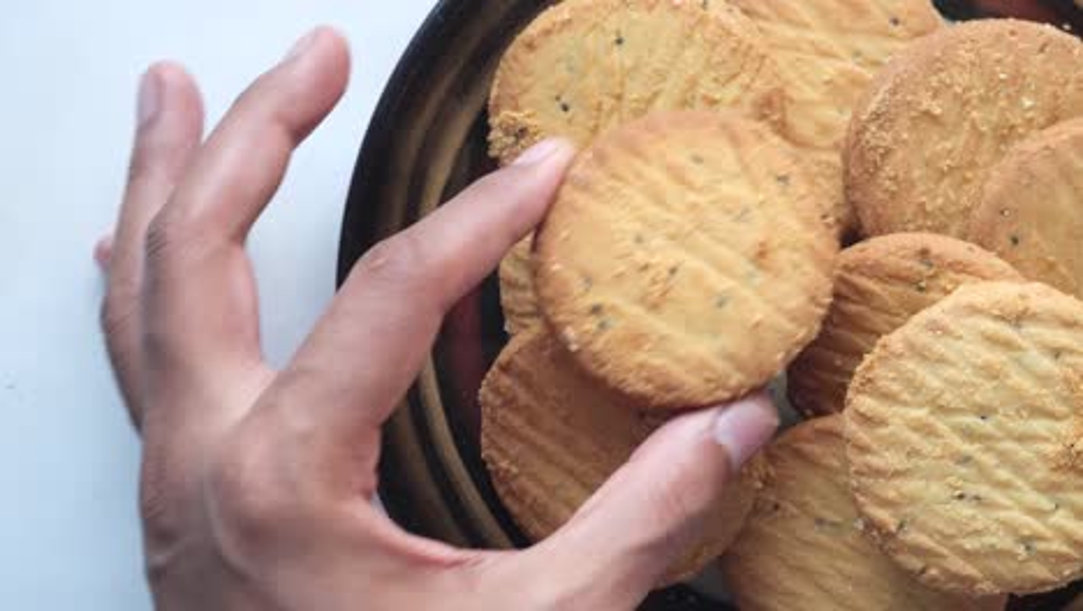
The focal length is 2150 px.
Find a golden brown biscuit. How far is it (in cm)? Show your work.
Position in the image: (686, 258)
Opposite edges: (584, 366), (790, 146)
Apparent span = √((790 − 584)² + (366 − 146)²) = 301 px
Actual span ≈ 6.4 cm
Depth = focal length × actual span ÷ apparent span = 2150 × 6.4 ÷ 301 = 45.7 cm
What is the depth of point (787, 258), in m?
0.46
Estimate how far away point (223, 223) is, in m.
0.46
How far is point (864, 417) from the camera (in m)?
0.46
